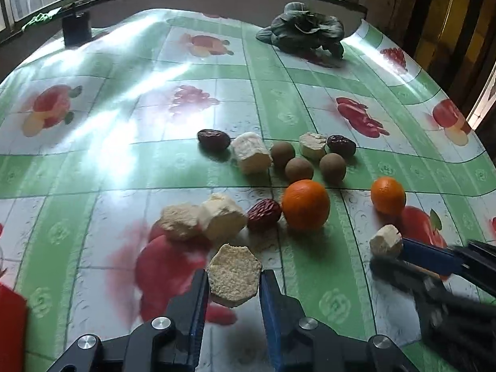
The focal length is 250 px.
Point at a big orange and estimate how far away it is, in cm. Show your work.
Location: (305, 200)
Edges: (305, 179), (305, 230)
Size in the image = 230 − 179 = 51 px
Real size ≈ 3.4 cm
Depth = focal length × real size / size in the image = 250 × 3.4 / 51 = 16.7 cm
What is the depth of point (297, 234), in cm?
17.2
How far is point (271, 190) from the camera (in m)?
0.193
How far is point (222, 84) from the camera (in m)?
0.286
